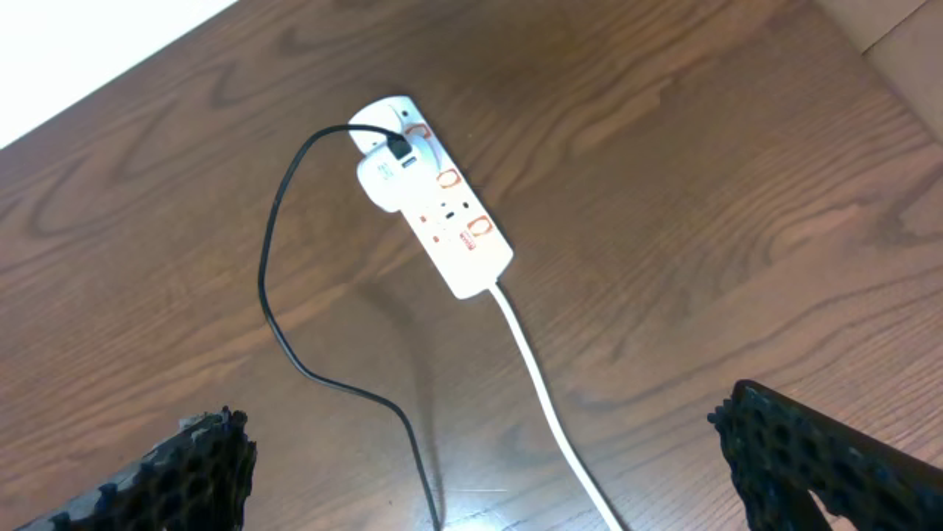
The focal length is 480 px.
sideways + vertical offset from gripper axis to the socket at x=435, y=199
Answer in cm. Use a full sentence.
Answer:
The gripper should go 3.1 centimetres to the left and 5.8 centimetres down.
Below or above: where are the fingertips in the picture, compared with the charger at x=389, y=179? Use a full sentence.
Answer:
The fingertips appear below the charger at x=389, y=179 in the picture.
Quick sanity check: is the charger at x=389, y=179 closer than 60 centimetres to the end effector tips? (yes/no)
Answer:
yes
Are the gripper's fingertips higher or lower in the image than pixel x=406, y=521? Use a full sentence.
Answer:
The gripper's fingertips are higher in the image.
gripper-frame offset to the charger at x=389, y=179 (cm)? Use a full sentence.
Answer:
Shift 6.9 centimetres to the left, 3.4 centimetres down and 33.1 centimetres forward.
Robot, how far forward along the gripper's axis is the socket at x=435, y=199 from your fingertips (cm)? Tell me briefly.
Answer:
35.0 centimetres or so.
